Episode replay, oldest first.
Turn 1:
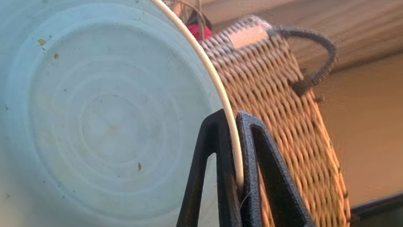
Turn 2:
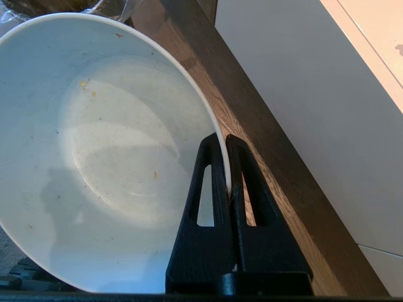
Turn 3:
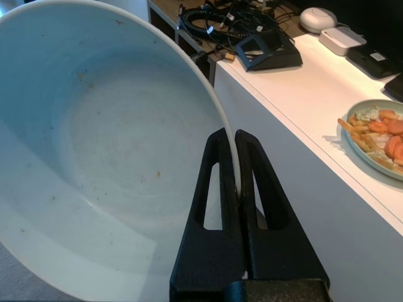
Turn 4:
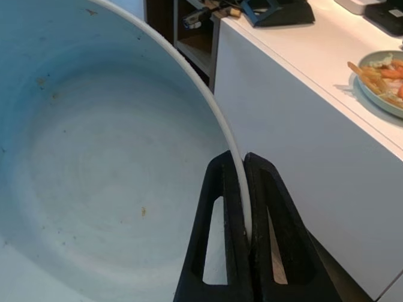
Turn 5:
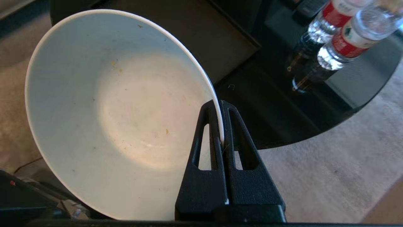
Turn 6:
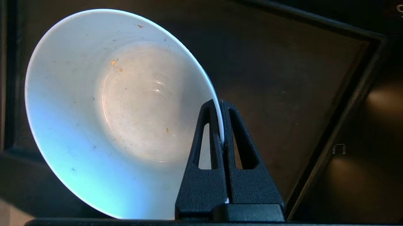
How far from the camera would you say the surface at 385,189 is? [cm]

about 22.6 cm

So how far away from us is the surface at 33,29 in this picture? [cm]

about 23.1 cm

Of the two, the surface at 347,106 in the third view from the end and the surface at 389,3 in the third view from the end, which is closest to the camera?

the surface at 347,106 in the third view from the end

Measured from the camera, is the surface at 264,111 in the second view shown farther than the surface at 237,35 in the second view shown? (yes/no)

yes

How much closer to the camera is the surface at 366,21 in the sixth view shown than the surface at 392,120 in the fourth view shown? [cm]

41.5 cm

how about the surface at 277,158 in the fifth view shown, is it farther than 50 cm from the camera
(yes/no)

yes

